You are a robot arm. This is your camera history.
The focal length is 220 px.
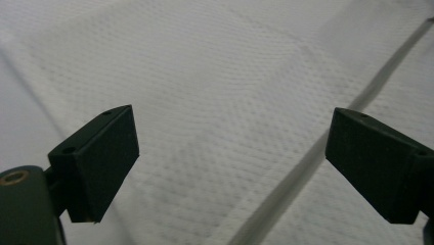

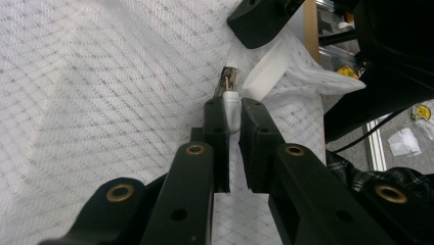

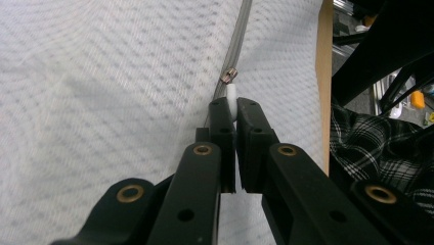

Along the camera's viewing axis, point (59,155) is 11 cm out.
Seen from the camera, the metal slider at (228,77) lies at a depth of 14 cm.
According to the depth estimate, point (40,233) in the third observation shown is 10 cm from the camera.
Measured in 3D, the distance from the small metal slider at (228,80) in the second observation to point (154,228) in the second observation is 11 cm.
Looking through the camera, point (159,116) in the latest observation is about 13 cm away.
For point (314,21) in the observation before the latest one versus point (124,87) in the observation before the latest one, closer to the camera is point (124,87) in the observation before the latest one.
